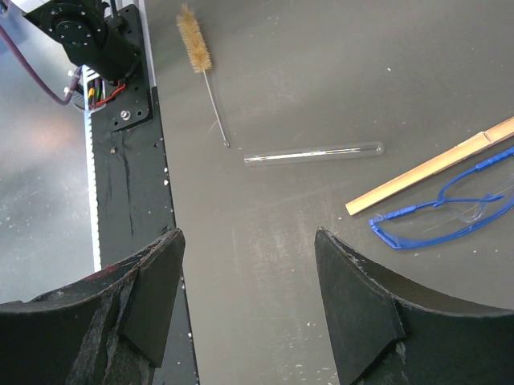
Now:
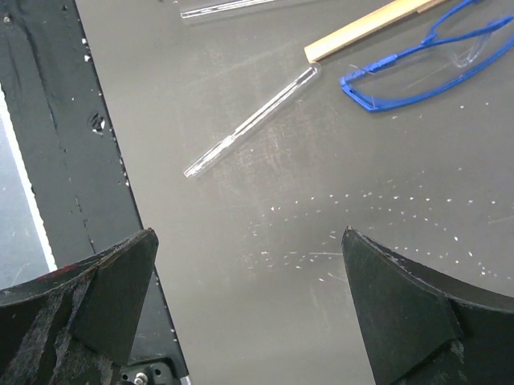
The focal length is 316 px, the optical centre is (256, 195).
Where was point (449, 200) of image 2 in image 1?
hidden
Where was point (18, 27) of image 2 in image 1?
[119, 156]
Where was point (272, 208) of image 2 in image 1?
[308, 324]
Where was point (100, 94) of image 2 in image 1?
[172, 210]
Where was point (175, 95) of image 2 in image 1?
[232, 218]
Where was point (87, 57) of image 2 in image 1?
[166, 181]
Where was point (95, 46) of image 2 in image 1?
[173, 174]
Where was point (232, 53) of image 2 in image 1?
[281, 190]
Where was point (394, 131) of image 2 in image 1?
[417, 267]
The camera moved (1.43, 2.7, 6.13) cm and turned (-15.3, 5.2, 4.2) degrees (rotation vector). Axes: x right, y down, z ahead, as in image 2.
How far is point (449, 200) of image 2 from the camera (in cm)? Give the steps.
In image 1: hidden, so can't triangulate
Estimated depth ≈ 24.5 cm
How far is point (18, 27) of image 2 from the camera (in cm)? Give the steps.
In image 1: (119, 156)
Lens distortion: small
Corrected for the turn = (119, 156) rotated by (15.3, -5.2, -4.2) degrees = (66, 74)
Shift in x = 66 - 18 = 48 px
Pixels from centre = 66 - 256 = -190 px
Depth = (focal length × move right - pixels from centre × move ahead) / shift = (316 × 1.43 - (-190) × 6.13) / 48 = (451.88 - (-1164.7)) / 48 = 1616.58 / 48 = 33.7 cm
